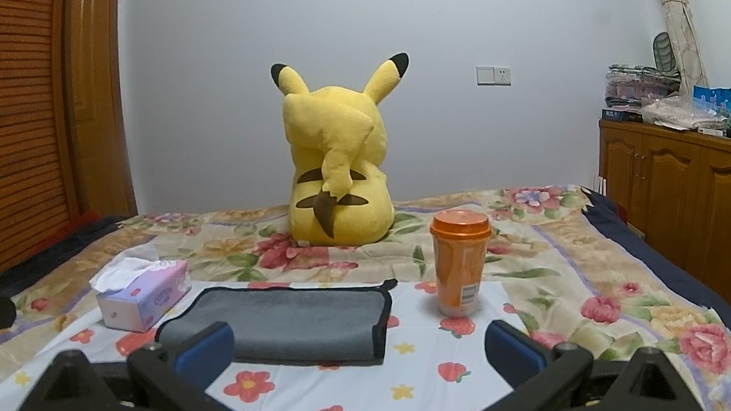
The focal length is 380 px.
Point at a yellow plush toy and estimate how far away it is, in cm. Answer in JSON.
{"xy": [335, 132], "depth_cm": 74.2}
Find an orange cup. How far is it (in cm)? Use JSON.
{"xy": [461, 234], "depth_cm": 45.4}
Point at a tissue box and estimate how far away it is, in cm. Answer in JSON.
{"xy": [132, 309], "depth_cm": 46.8}
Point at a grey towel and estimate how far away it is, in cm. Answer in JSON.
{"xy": [275, 323], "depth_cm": 49.0}
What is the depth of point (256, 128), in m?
1.758
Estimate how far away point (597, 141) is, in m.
1.657
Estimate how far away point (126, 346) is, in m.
0.441
